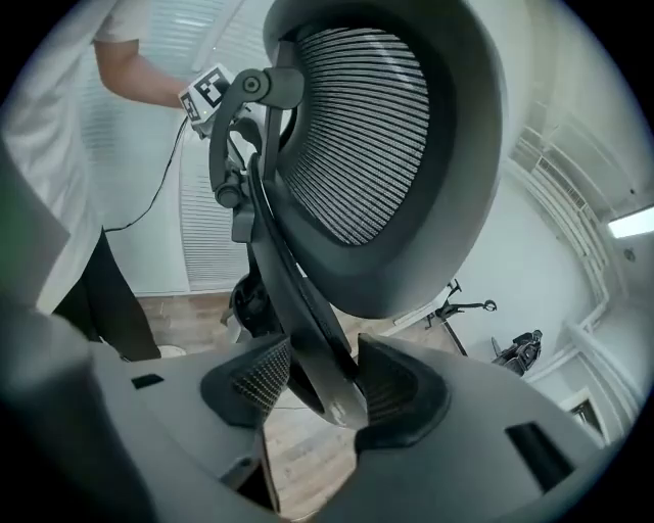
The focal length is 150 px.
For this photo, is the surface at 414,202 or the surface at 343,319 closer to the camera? surface at 414,202
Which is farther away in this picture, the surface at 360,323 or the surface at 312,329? surface at 360,323
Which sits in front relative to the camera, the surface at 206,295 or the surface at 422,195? surface at 422,195
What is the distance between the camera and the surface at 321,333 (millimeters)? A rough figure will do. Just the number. 102
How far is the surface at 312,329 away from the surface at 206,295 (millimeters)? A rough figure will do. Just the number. 1213
